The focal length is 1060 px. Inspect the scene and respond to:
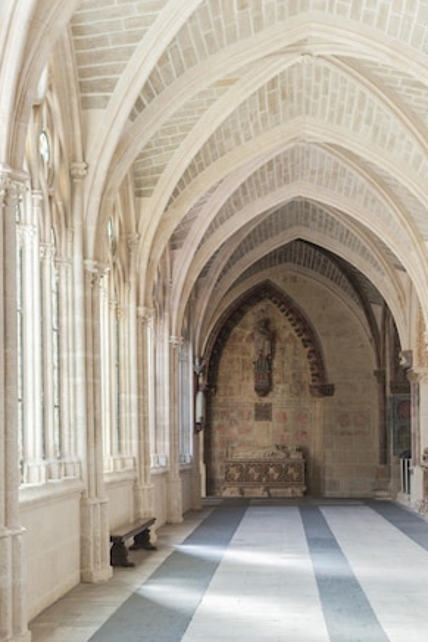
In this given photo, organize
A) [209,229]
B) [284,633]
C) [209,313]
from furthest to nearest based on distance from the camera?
[209,313], [209,229], [284,633]

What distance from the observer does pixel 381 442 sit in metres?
24.8

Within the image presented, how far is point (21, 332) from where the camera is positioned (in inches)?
343

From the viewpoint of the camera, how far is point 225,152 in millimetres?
14679

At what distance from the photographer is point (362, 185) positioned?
56.1ft

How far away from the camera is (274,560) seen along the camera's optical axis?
11.4m

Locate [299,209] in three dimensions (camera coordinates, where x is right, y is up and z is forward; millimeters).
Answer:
(1639, 2147, 20420)

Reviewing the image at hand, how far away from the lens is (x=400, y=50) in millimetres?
11068

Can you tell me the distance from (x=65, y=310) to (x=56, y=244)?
2.01 ft

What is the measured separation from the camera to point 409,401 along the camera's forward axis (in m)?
24.2

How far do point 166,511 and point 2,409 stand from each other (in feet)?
32.9

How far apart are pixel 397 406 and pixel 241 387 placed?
3802mm

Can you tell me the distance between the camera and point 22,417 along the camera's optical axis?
861 cm

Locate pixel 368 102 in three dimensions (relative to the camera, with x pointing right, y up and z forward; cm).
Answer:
(198, 280, 1362)

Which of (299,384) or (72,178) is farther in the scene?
(299,384)

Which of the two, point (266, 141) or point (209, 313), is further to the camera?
point (209, 313)

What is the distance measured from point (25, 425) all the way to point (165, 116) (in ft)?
14.1

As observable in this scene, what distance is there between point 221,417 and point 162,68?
1527 cm

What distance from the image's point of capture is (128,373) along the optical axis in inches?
528

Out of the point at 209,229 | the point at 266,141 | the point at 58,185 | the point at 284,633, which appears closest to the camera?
the point at 284,633

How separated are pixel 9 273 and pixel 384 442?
744 inches

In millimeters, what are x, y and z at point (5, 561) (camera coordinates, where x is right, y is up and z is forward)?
(-1295, -1496, 6565)

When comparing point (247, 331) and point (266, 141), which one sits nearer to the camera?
point (266, 141)
